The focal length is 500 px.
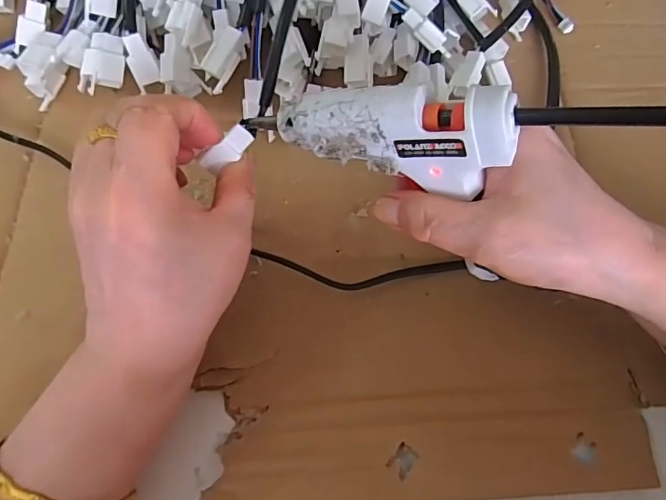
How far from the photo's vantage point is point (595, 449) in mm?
260

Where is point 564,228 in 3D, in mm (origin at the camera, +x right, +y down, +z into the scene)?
(91, -8, 187)

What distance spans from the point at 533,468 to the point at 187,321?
186mm

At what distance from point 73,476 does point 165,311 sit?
7.0 centimetres

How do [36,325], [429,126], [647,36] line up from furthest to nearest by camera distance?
[647,36] > [36,325] > [429,126]

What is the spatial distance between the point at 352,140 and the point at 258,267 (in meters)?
0.116

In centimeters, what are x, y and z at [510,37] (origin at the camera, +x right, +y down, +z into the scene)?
(13.4, -15.9, 34.3)

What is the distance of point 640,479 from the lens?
251 millimetres

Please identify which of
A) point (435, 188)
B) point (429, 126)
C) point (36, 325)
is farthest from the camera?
point (36, 325)

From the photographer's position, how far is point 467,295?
0.935ft

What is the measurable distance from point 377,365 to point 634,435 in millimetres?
138

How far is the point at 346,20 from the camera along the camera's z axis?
0.280 meters

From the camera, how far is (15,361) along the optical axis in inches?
11.30

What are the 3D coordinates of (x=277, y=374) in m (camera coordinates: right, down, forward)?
(-0.027, 0.064, 0.276)

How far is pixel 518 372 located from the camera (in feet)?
0.902

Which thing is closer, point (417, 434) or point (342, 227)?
point (417, 434)

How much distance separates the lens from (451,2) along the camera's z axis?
325mm

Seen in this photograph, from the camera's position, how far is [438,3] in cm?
31.6

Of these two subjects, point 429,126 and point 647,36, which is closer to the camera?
point 429,126

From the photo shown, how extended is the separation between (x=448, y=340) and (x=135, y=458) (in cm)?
15.9

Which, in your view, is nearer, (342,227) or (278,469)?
(278,469)

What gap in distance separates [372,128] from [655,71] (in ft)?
0.921

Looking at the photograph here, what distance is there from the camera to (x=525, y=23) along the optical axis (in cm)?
33.6
